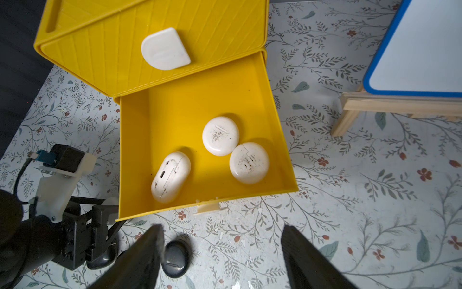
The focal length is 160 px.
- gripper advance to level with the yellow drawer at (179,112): 18.3 centimeters
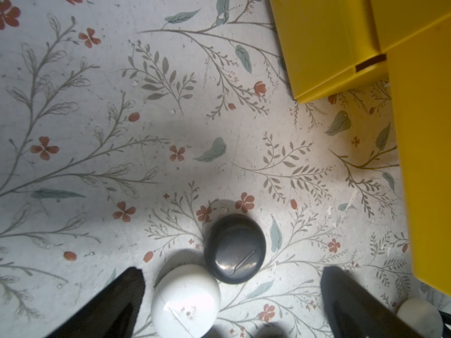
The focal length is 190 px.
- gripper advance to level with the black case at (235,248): 3.7 centimeters
